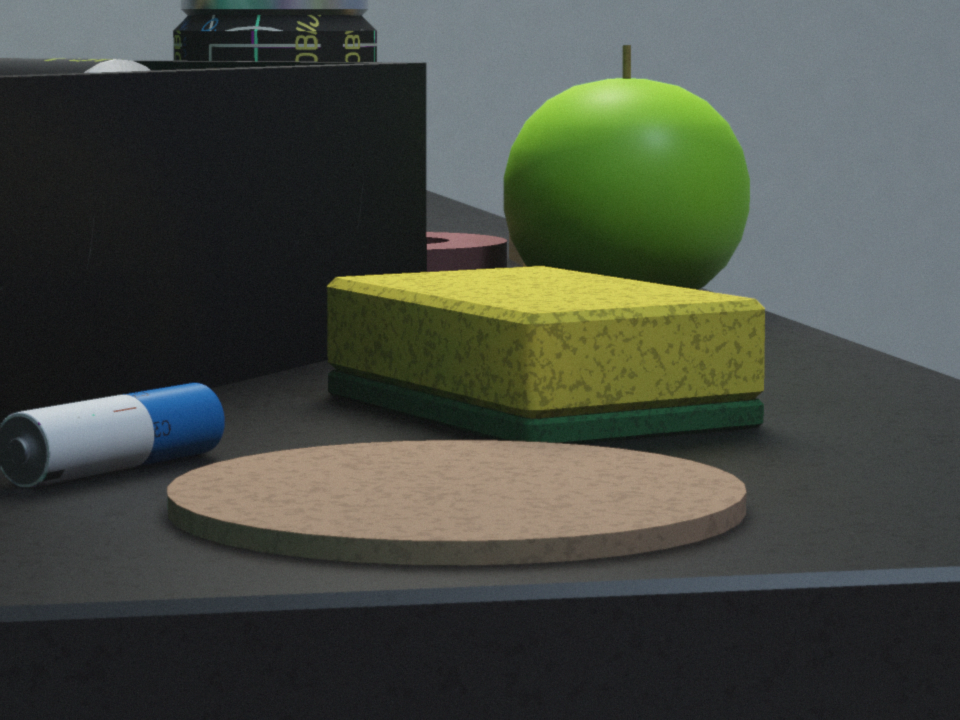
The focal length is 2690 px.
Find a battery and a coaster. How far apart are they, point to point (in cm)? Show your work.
Battery: at (109, 434), depth: about 51.1 cm
Coaster: at (456, 502), depth: about 46.5 cm
Gap in the image plane: about 6.7 cm
Depth gap = 51.1 - 46.5 = 4.6 cm
Distance = sqrt(gap in the image plane^2 + depth gap^2) = sqrt(6.7^2 + 4.6^2) = 8.1 cm
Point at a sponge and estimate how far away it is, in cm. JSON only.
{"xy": [547, 354], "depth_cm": 54.7}
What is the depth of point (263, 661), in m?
0.409
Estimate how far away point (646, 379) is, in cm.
56.0
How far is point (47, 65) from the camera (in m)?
0.654
